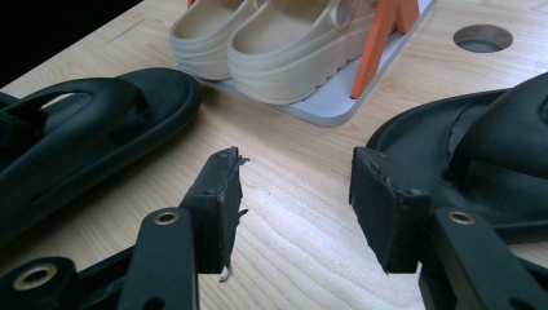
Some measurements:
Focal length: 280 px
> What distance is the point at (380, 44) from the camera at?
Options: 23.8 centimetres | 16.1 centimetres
23.8 centimetres
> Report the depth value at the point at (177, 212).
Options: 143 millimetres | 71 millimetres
71 millimetres
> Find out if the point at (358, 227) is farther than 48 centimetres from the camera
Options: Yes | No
No
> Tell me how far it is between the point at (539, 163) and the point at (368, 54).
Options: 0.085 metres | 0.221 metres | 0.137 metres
0.137 metres
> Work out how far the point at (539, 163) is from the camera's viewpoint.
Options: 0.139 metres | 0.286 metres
0.139 metres
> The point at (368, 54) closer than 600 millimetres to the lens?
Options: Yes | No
Yes
